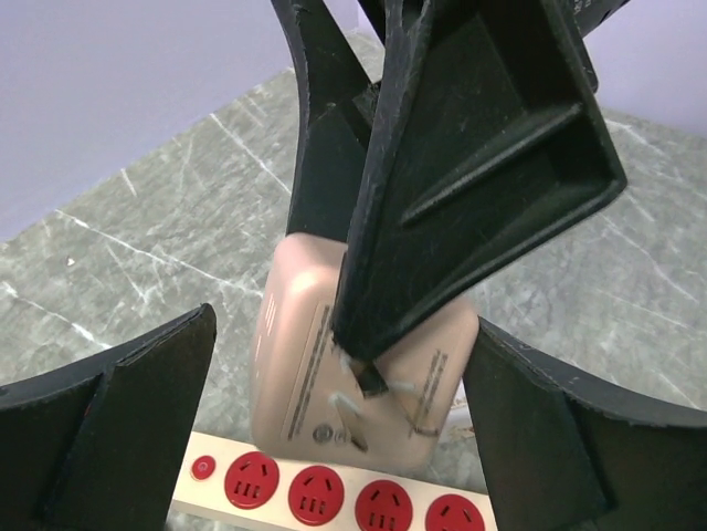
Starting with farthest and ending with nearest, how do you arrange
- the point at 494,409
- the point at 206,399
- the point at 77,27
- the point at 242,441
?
1. the point at 77,27
2. the point at 206,399
3. the point at 242,441
4. the point at 494,409

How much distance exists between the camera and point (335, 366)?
0.112 meters

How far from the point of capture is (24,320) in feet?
1.361

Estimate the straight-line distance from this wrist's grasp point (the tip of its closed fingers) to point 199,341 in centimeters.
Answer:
4.5

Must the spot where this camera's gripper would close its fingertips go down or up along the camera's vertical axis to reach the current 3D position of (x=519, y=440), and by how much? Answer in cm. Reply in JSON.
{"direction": "down", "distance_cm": 2.0}

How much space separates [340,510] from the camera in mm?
274

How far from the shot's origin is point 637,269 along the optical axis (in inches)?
16.53

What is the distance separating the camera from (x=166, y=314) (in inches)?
16.19

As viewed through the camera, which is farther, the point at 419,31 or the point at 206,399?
the point at 206,399

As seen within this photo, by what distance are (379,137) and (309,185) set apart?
0.067 meters

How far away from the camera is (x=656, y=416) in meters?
0.064

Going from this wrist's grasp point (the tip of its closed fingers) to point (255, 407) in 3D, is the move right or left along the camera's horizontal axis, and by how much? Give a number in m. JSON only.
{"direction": "left", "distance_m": 0.020}

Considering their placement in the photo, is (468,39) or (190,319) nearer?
(468,39)

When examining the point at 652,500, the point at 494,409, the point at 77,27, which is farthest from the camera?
the point at 77,27

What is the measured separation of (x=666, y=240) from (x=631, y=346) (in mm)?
145

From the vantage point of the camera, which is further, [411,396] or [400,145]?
[411,396]

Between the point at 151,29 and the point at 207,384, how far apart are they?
424 millimetres

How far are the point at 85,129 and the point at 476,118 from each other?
1.769 ft

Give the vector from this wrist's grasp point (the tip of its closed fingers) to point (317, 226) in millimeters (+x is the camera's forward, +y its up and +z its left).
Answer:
(16, 34, 7)

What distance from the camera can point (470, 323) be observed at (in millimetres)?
120

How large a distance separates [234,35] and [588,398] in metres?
0.664

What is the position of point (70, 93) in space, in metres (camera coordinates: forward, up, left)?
(0.471, 0.193, 0.311)

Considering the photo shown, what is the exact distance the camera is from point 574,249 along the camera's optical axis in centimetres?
43.8

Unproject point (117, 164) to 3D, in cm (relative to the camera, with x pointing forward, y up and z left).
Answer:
(54.9, 13.3, 30.0)

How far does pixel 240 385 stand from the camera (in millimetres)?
364

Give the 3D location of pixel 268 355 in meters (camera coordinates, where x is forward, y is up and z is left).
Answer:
(0.114, -0.023, 0.022)

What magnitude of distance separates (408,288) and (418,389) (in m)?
0.032
